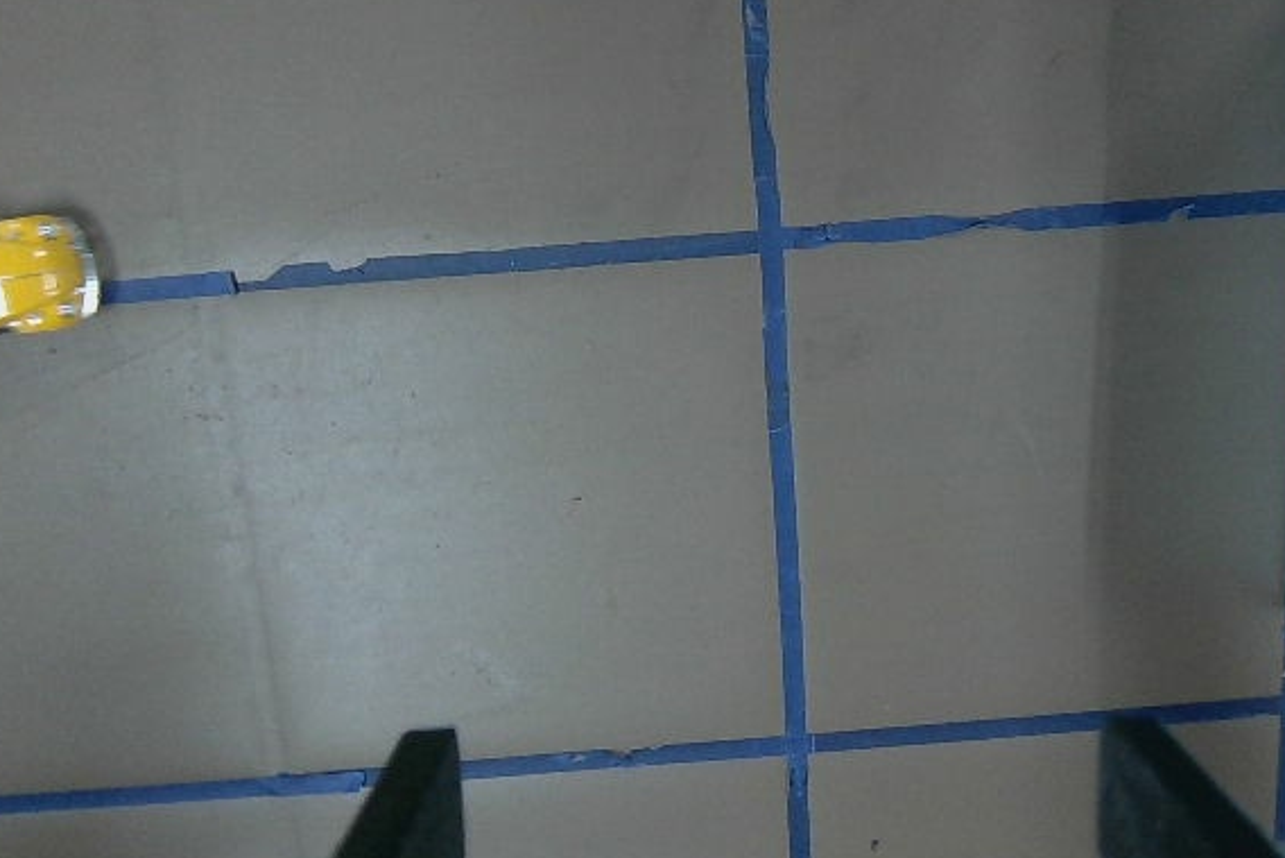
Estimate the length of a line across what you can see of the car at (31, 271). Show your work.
Actual span ≈ 4.9 cm
Edge pixels: (30, 215), (34, 333)
Apparent span = √((34 - 30)² + (333 - 215)²) = 118 px
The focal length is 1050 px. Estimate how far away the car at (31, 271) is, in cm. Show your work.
Depth = focal length × actual span / apparent span = 1050 × 4.9 / 118 = 43.6 cm
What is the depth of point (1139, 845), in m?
0.132
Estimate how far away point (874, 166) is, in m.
0.448
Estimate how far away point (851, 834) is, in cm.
51.0
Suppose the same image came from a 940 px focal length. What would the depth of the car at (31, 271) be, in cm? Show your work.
Depth = focal length × actual span / apparent span = 940 × 4.9 / 118 = 39.0 cm
